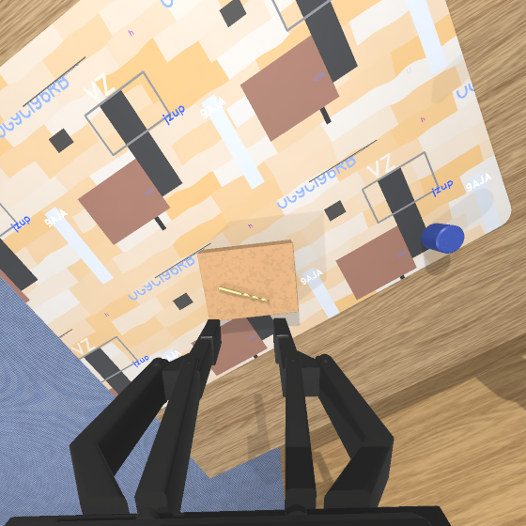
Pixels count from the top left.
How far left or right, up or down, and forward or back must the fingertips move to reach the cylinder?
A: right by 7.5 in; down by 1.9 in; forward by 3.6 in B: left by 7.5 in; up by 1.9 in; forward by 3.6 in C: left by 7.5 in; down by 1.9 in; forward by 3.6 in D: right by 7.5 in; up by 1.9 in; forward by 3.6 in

D: right by 7.5 in; up by 1.9 in; forward by 3.6 in

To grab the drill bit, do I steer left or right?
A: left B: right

A: left

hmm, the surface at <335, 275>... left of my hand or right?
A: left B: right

B: right

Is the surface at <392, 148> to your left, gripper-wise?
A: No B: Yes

A: No

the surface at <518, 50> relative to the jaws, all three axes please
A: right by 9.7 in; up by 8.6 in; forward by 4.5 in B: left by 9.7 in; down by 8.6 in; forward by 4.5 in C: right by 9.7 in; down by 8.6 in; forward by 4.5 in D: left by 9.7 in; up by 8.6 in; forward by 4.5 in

A: right by 9.7 in; up by 8.6 in; forward by 4.5 in

